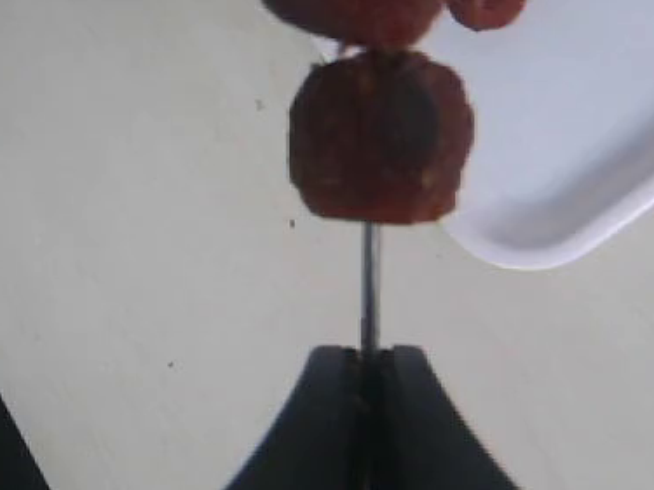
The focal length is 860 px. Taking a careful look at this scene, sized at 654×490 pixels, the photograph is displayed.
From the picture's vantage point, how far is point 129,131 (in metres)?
0.347

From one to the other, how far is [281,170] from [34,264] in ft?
0.446

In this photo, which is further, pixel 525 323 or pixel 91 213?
pixel 91 213

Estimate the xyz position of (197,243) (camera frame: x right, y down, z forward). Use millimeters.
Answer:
(-49, -1, 330)

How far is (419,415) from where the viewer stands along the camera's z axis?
97 mm

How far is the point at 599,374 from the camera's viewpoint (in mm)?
252

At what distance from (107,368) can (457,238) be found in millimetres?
170

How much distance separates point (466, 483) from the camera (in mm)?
84

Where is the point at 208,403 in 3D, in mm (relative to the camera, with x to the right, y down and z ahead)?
(-44, 59, 333)

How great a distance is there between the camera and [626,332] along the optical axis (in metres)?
0.246

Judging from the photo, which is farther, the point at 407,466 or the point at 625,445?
the point at 625,445

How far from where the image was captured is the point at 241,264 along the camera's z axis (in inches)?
12.61

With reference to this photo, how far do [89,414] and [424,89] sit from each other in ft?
0.988

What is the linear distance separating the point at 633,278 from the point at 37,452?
26.5 cm

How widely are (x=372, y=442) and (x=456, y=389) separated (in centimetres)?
17.3

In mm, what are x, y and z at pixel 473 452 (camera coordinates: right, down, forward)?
(15, 21, 90)

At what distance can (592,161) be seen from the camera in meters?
0.245

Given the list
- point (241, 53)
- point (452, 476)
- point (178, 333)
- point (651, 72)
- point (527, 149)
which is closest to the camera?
point (452, 476)

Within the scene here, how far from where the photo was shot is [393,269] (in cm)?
28.6

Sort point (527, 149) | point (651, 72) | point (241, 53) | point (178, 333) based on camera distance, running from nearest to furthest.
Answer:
point (651, 72) < point (527, 149) < point (241, 53) < point (178, 333)

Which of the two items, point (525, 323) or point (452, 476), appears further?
point (525, 323)

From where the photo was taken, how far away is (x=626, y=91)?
9.37 inches

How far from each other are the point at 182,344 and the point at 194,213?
0.051 metres
